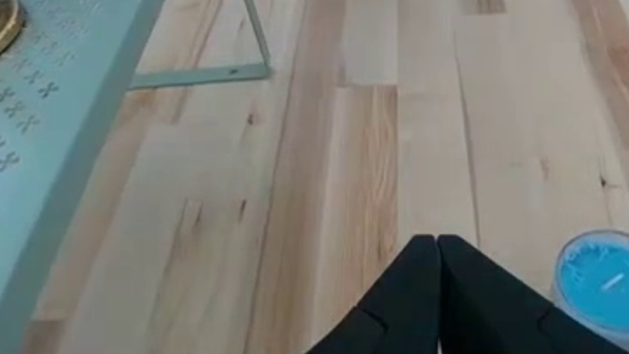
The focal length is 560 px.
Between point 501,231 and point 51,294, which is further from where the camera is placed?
point 51,294

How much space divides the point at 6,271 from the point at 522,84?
0.345 meters

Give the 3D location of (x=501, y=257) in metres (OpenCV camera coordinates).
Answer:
(0.106, 0.046, 0.308)

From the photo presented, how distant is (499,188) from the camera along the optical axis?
0.338m

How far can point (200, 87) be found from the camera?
0.456 meters

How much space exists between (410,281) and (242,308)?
25.0 centimetres

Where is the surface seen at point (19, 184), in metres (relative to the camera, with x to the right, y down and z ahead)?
(-0.083, 0.002, 0.171)

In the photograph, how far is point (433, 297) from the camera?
7.7cm

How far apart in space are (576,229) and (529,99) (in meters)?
0.113

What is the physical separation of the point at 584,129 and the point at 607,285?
145 mm

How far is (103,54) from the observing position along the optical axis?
209 millimetres

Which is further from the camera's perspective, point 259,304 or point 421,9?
point 421,9

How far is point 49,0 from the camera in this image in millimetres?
247

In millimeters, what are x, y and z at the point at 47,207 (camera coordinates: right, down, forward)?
(-72, 8, 163)

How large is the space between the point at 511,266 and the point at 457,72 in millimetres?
170

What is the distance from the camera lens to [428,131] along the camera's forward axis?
0.380 m

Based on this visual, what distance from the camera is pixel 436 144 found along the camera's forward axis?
370 mm

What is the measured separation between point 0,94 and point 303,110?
0.234 metres

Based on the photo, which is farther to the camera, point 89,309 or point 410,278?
point 89,309

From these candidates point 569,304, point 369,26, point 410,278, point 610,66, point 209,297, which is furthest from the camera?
point 369,26

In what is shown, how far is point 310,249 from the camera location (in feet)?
1.106

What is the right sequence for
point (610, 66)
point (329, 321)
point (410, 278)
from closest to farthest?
1. point (410, 278)
2. point (329, 321)
3. point (610, 66)

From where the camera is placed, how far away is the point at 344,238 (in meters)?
0.337
